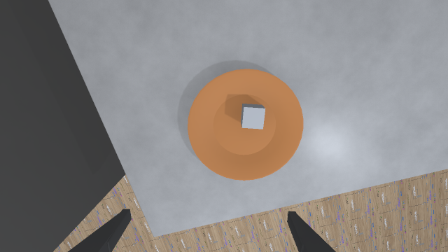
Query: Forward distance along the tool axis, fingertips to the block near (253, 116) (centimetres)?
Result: 20.3cm.
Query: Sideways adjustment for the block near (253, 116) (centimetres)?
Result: Right 5.2cm.
